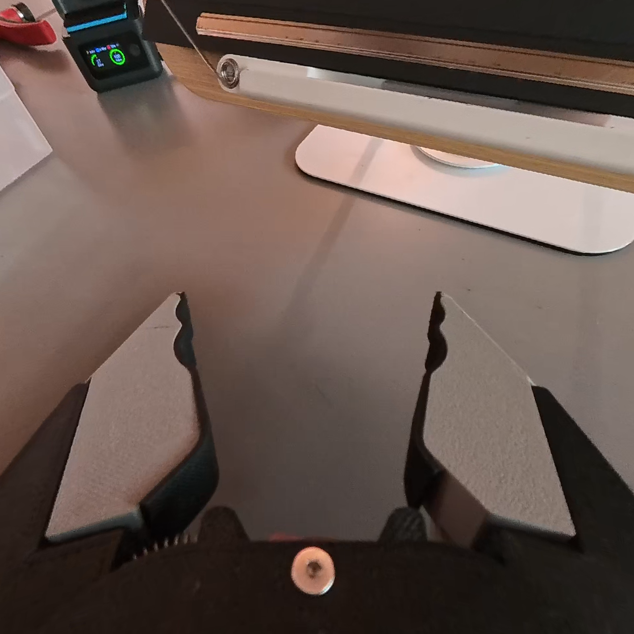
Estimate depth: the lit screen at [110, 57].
approx. 34.7 cm
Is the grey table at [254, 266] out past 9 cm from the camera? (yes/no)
yes
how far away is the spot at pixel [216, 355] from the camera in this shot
approx. 19.5 cm
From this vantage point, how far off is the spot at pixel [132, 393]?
approx. 8.3 cm
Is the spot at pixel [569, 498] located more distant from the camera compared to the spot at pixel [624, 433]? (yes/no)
no
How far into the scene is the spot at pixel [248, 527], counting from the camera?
approx. 14.9 cm
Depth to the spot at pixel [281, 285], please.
approx. 21.7 cm
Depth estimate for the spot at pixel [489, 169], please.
approx. 24.9 cm
